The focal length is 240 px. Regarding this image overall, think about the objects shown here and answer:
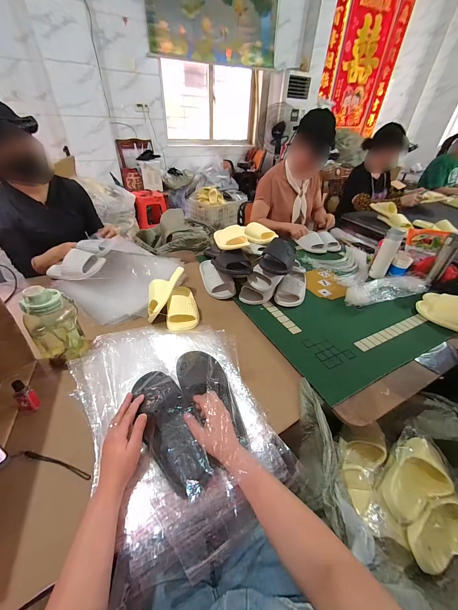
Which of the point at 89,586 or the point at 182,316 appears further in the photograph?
the point at 182,316

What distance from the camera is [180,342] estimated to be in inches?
26.82

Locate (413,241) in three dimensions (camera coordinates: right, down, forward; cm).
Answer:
(90.5, -31.2, 117.5)

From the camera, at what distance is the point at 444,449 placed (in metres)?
0.62

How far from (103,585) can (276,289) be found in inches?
32.66

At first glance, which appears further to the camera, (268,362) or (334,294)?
(334,294)

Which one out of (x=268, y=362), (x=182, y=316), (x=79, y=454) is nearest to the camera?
(x=79, y=454)

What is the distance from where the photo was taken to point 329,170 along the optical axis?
2.11 meters

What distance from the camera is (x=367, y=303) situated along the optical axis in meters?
0.90

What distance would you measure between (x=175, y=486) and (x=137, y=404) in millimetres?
166

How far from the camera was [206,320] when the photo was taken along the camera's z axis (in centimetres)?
81.6

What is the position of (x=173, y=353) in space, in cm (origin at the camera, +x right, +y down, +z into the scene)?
(-15.3, 13.3, 65.5)

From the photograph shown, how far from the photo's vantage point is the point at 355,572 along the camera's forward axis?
12.03 inches

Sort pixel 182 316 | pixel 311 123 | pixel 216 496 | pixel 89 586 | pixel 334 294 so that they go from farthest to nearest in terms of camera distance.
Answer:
pixel 311 123 > pixel 334 294 > pixel 182 316 > pixel 216 496 > pixel 89 586

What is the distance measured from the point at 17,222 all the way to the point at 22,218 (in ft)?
0.08

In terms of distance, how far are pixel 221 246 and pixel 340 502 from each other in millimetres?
786

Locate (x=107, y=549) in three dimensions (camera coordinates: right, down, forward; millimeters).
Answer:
(-178, 356, 348)

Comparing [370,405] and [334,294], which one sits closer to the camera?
[370,405]

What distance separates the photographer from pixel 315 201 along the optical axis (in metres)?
1.56

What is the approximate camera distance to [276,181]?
4.441 ft

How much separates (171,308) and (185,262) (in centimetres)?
39.1

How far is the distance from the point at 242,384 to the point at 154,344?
27.1cm

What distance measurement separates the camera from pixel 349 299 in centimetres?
93.1
